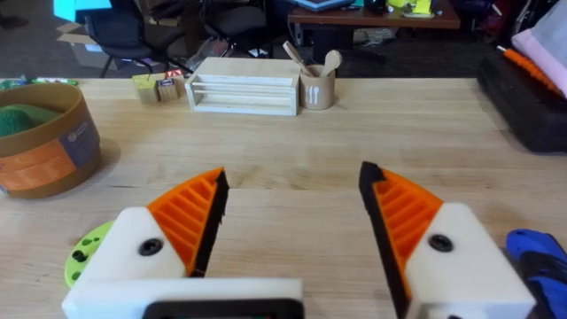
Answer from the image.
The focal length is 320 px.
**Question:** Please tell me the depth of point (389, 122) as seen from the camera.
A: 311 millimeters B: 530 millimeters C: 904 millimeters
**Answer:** B

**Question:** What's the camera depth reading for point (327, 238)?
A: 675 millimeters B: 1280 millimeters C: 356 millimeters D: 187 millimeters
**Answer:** C

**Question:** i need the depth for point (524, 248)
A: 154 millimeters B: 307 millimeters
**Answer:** B

